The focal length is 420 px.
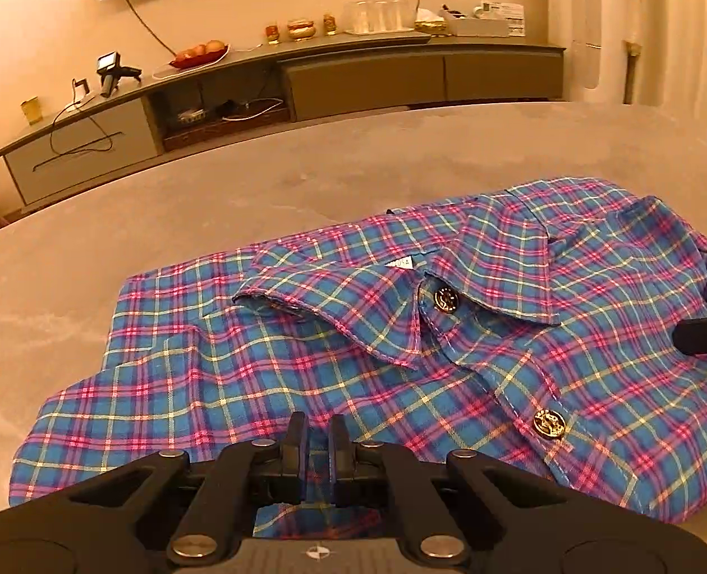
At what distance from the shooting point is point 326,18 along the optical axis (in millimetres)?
1534

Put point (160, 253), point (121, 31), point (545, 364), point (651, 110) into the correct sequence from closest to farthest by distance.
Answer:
point (545, 364), point (160, 253), point (651, 110), point (121, 31)

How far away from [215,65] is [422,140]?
1256mm

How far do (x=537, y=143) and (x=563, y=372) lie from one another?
1.138 feet

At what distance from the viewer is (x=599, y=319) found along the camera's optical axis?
0.169 meters

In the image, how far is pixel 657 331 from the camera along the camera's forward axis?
6.80 inches

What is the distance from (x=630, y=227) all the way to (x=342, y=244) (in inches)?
7.66

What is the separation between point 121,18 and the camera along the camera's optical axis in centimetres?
129.2

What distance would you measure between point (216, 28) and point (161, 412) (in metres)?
1.799

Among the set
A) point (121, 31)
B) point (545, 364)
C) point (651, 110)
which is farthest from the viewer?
point (121, 31)

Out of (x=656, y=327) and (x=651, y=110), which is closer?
(x=656, y=327)

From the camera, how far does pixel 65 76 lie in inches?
53.00

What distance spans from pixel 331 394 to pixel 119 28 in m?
1.880

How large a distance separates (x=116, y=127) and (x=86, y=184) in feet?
0.867

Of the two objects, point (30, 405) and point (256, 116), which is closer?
point (30, 405)

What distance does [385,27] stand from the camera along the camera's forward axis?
4.968 ft

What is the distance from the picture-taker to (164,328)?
8.64 inches

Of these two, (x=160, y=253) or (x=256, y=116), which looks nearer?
(x=160, y=253)

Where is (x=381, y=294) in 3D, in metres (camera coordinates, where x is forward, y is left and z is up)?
(0.185, -0.012, -0.003)

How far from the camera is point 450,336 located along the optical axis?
0.593ft

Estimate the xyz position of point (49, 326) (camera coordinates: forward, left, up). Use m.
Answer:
(0.241, 0.216, -0.023)

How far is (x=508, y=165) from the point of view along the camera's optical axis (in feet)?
1.210

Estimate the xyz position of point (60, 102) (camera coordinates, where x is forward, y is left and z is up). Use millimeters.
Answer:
(1404, 1272, 865)
